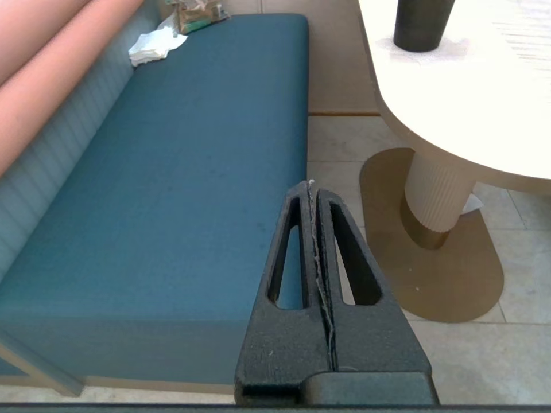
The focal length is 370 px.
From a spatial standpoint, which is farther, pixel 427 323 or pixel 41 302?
pixel 427 323

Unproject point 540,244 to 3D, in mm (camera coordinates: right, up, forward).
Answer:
(836, -121, 1159)

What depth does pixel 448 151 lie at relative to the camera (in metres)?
0.352

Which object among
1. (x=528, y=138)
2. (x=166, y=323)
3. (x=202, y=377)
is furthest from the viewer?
(x=202, y=377)

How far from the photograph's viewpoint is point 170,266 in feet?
2.014

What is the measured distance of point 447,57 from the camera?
474 millimetres

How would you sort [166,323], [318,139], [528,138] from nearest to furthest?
[528,138]
[166,323]
[318,139]

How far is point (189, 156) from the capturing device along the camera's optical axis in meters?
0.804

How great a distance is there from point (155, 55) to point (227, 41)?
0.229 meters

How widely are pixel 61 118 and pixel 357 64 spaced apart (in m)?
1.117

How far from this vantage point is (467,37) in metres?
0.510

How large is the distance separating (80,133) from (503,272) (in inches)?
46.57

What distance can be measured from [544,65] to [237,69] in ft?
2.525

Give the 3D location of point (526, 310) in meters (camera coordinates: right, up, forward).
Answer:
(0.699, -0.290, 1.019)

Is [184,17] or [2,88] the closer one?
[2,88]

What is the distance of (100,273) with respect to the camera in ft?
2.000

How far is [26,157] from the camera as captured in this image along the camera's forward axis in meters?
0.663

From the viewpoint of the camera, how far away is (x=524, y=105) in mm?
399

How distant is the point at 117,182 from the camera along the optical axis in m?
0.759

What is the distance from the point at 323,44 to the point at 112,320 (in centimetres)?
126.3

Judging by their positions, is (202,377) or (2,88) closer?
(2,88)

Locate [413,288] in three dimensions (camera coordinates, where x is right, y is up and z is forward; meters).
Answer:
(0.390, -0.233, 1.045)

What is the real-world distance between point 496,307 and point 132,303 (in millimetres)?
962
